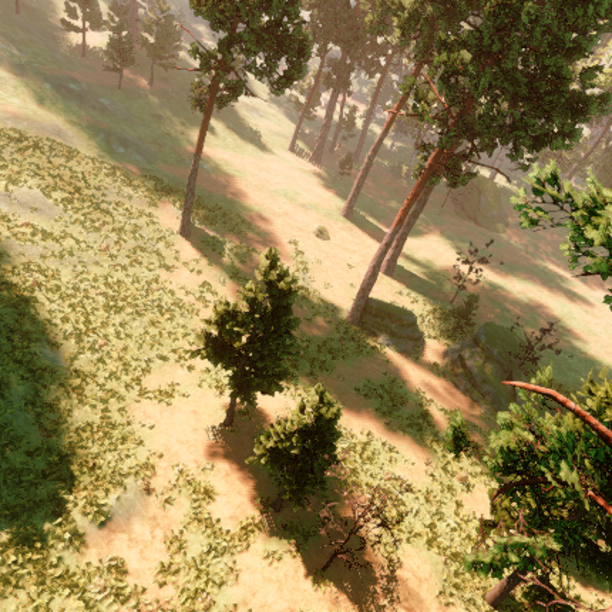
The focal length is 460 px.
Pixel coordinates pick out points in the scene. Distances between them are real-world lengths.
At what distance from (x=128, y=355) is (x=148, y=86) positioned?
40863 millimetres

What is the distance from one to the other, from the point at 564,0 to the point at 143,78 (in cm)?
4554

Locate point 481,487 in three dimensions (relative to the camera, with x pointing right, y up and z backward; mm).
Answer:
(9019, -9371, -24177)

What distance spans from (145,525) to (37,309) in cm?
1205

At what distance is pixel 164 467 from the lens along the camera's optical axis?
18.2 m

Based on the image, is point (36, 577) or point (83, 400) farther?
point (83, 400)

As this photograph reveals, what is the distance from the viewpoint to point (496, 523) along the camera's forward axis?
1524cm

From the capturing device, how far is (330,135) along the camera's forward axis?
72605 millimetres

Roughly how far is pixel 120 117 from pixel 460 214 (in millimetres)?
42810

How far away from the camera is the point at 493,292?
4438 cm

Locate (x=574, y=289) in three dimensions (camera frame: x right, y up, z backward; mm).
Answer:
(29222, 1818, -51656)

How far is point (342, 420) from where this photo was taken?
79.9 ft

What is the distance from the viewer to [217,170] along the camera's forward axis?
4444 cm

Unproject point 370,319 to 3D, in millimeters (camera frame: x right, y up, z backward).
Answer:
(4460, -934, -32228)

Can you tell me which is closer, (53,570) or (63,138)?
(53,570)

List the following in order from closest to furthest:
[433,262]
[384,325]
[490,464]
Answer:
[490,464] → [384,325] → [433,262]

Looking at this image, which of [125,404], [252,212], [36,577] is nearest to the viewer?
[36,577]

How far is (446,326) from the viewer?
120ft

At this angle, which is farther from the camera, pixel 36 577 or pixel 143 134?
pixel 143 134

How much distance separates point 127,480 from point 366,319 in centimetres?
1982

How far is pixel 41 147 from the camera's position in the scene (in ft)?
103

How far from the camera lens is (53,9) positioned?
185 feet

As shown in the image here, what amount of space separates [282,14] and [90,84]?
28.3 meters
